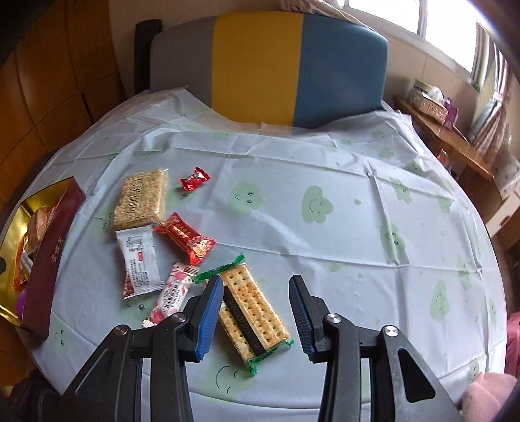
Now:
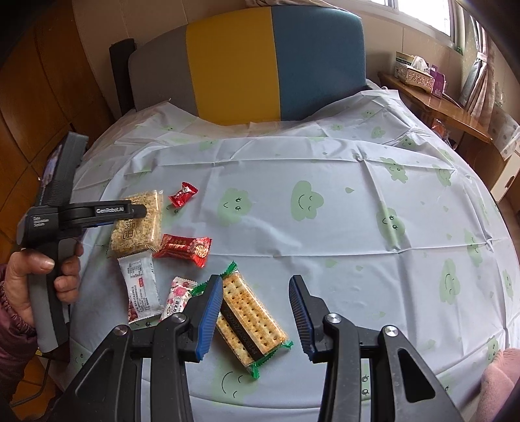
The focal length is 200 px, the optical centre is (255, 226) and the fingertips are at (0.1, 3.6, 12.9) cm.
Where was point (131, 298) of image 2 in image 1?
[129, 272]
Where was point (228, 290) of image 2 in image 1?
[234, 280]
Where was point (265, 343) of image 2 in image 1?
[268, 339]
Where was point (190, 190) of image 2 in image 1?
[202, 176]
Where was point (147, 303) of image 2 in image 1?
[146, 277]
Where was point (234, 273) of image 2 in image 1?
[242, 265]
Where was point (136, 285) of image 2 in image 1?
[135, 259]
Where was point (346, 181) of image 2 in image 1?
[355, 193]
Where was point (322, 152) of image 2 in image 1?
[335, 162]
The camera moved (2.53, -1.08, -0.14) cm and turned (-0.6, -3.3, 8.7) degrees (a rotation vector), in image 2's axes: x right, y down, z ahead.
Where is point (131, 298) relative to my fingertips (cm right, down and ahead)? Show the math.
Match in image 1: (129, 272)
Lens distortion: too large to triangulate
Estimated depth ≈ 18.8 cm
Right of the camera ≈ -14.2 cm
Down from the camera ≈ 8.3 cm
Offset = (right, down, depth) - fingertips = (-14.2, 8.3, 18.8) - (0.1, 3.6, 12.9) = (-14.3, 4.7, 5.9) cm
Would the fingertips close on that exact spot? no
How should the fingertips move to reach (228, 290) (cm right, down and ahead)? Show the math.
Match in image 1: (234, 280)
Lens distortion: small
Corrected for the turn = (234, 280) rotated by (0.6, 3.3, -8.7) degrees = (254, 279)
Shift in x = 254 - 228 = 26 px
Pixels from centre = 254 - 255 = -1 px
Depth = (focal length * move right - pixels from centre * move ahead) / shift = (200 * 2.53 - (-1) * (-0.14)) / 26 = (506 - 0.14) / 26 = 505.86 / 26 = 19.5 cm
Right of the camera ≈ -2.7 cm
Down from the camera ≈ 6.4 cm
Offset = (right, down, depth) - fingertips = (-2.7, 6.4, 19.5) - (0.1, 3.6, 12.9) = (-2.8, 2.8, 6.6) cm
Would the fingertips close on that exact spot? no
